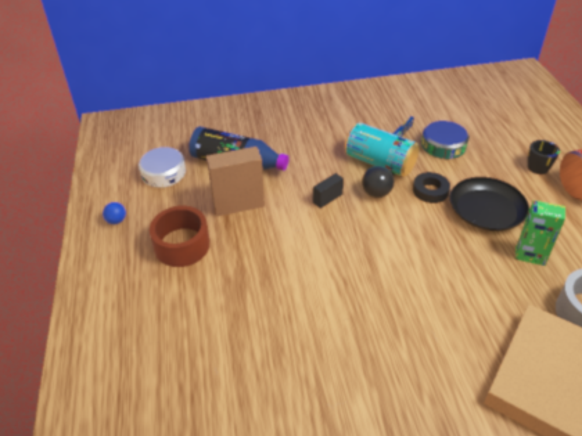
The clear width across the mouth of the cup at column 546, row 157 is 0.040 m.
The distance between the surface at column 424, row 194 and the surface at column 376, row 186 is 0.088 m.
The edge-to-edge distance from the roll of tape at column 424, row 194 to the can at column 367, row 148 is 0.019 m.
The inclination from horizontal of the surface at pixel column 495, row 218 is 0 degrees.
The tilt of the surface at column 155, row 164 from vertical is 90 degrees.
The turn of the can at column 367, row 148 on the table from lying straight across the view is 34 degrees.
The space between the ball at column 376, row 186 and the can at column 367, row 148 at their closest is 0.018 m.
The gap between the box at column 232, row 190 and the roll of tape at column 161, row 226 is 0.037 m.
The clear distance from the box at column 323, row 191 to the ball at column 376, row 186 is 0.032 m.
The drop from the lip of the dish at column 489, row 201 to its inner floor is 0.017 m.
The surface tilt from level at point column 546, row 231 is 90 degrees.
